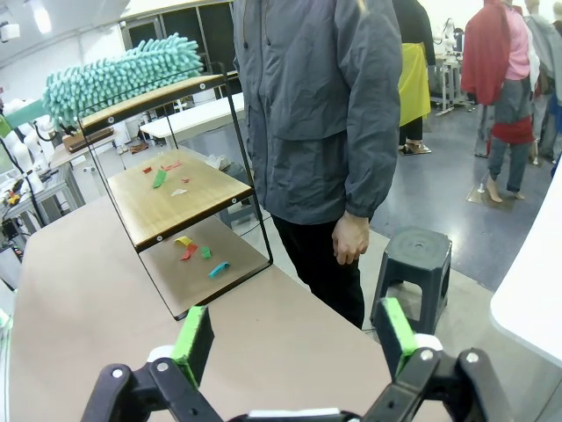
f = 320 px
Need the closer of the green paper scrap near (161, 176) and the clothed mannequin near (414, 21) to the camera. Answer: Of the green paper scrap near (161, 176) and the clothed mannequin near (414, 21), the camera is closer to the green paper scrap.
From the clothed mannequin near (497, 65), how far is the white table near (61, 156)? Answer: Taking depth into account, the clothed mannequin near (497, 65) and the white table near (61, 156) are 3127 millimetres apart.
